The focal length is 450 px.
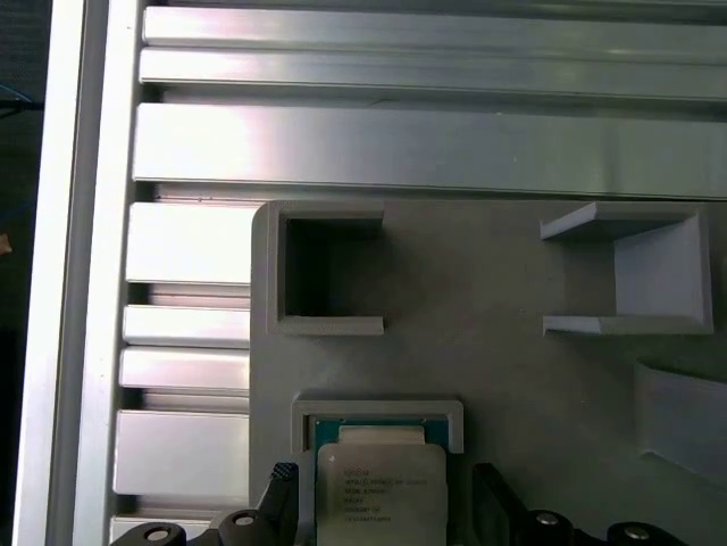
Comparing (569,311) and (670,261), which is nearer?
(670,261)

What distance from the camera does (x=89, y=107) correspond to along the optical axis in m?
0.18

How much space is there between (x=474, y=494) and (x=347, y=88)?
153mm

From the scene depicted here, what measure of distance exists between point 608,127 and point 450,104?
0.06 m

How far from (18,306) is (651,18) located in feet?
4.20

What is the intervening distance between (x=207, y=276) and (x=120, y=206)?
44 mm

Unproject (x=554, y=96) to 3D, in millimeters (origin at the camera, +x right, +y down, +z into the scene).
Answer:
(75, -72, 176)

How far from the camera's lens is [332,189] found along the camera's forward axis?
0.17m

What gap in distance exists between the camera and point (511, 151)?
0.17 metres

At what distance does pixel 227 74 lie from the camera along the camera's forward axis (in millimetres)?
177

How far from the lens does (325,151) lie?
6.87 inches

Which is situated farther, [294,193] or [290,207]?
[294,193]

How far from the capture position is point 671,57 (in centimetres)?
17.7

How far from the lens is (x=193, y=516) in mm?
168

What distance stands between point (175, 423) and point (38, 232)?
9.1 centimetres

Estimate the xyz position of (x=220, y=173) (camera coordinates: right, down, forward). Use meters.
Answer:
(-0.056, -0.041, 0.174)

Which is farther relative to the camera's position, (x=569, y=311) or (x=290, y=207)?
(x=569, y=311)

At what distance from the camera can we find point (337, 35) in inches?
7.01

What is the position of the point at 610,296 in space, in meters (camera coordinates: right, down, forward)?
(0.091, 0.007, 0.165)

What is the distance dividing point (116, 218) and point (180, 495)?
109 mm

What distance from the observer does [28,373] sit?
169 mm
